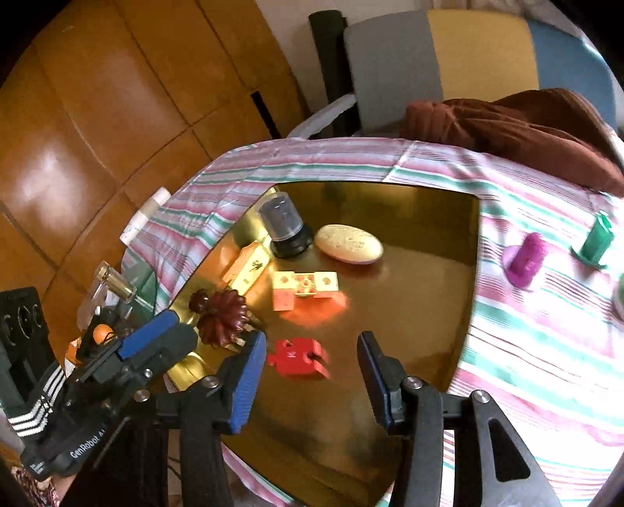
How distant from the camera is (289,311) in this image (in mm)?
243

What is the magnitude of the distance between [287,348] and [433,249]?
0.171 m

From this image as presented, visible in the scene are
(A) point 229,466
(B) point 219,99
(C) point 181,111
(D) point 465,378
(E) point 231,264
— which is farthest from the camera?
(B) point 219,99

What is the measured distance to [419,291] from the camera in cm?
20.2

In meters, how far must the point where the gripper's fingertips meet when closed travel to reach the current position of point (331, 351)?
0.080

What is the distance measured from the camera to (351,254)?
22.8cm

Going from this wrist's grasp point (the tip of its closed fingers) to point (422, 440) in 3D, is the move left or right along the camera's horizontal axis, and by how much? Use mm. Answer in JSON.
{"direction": "right", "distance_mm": 30}

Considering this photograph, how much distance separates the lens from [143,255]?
514mm

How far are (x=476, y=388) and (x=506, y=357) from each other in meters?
0.037

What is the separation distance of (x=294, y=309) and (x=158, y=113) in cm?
96.3

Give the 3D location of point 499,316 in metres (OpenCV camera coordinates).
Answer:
(0.162, 0.037, 0.155)

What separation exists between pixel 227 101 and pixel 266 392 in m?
1.165

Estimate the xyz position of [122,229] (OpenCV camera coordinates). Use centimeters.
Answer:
(-69.5, -15.9, 67.9)

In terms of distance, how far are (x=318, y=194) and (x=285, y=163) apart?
24.3 cm

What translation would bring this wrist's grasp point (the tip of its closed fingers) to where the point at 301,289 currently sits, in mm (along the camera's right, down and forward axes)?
(-9, -21, 84)

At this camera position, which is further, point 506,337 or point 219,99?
point 219,99

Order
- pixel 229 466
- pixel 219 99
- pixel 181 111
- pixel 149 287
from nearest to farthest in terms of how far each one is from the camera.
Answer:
pixel 229 466, pixel 149 287, pixel 181 111, pixel 219 99

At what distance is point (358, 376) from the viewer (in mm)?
179

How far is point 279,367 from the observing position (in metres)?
0.188

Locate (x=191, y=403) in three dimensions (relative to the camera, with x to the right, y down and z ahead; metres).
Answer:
(-0.039, 0.043, 0.063)

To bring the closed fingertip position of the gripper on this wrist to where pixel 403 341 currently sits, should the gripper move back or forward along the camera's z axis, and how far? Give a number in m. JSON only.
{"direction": "forward", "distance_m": 0.052}

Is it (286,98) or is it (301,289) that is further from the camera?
(286,98)

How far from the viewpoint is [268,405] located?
0.621 feet

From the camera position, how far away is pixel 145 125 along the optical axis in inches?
24.49

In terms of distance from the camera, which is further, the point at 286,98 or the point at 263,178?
the point at 286,98

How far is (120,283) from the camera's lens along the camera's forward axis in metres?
0.386

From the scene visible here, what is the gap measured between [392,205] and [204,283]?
24.0 centimetres
